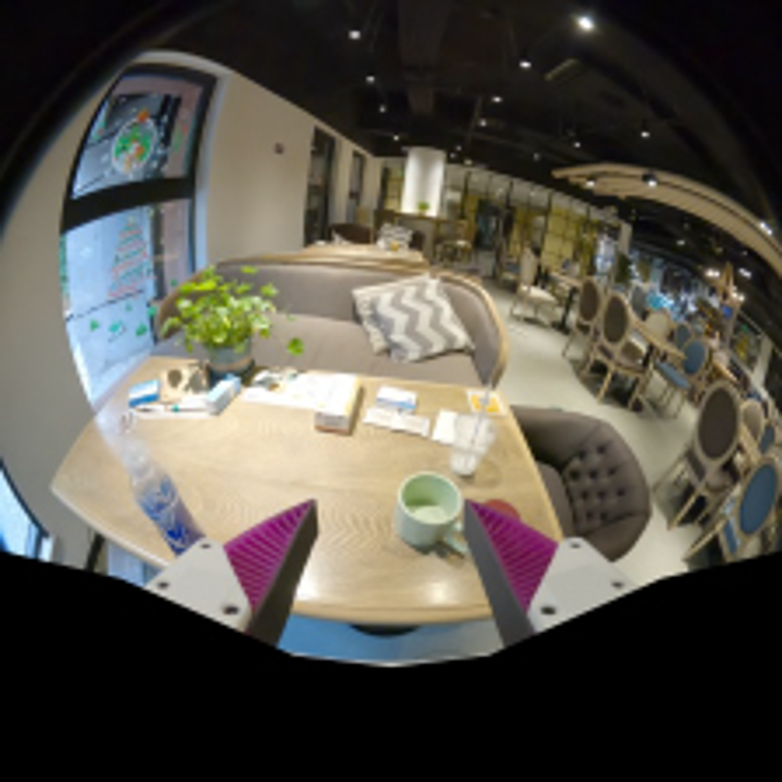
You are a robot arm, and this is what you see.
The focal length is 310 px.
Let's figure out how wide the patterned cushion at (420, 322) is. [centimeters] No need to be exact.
35cm.
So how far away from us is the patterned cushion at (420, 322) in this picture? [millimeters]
1420mm.
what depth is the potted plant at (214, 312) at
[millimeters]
642mm.
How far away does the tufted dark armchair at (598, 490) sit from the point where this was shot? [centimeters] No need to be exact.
77cm.
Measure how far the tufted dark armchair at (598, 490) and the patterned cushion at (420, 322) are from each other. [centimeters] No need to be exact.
105cm.
